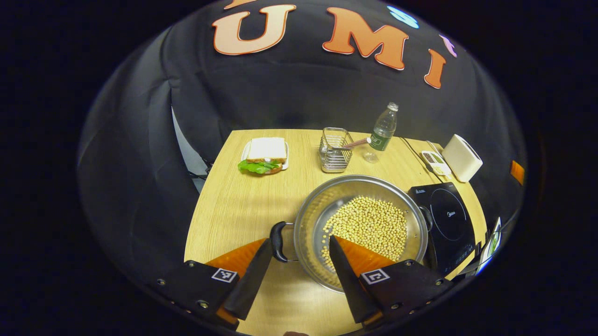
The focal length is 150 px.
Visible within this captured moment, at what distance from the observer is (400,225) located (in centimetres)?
26.4

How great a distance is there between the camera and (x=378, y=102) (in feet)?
1.806

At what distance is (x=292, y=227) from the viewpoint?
0.299 m

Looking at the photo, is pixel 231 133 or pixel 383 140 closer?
pixel 383 140

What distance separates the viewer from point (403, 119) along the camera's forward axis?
61.1 cm

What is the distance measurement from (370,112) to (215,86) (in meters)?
0.701

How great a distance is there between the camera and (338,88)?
50.6 cm

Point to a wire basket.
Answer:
(334,150)

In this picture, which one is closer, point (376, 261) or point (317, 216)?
point (376, 261)

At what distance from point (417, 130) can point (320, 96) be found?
2.102 feet

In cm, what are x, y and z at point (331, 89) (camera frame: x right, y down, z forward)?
(13.3, -36.9, 51.2)

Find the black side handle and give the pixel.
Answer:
(277, 240)

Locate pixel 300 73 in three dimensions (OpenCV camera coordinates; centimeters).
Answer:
(0.6, -41.0, 44.8)

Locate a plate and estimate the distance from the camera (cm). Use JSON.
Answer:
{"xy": [286, 165], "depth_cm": 42.3}

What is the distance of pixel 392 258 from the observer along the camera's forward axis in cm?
21.7

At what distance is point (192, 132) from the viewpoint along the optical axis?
0.613 metres

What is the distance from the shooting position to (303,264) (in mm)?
181

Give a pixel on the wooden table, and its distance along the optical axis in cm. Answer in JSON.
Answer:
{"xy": [233, 205], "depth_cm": 32.3}

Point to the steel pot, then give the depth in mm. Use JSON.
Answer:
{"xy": [361, 223], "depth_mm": 292}

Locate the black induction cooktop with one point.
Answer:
(446,223)

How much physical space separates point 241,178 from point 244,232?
0.564 ft

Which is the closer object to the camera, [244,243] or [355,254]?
[355,254]

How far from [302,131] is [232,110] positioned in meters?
0.336
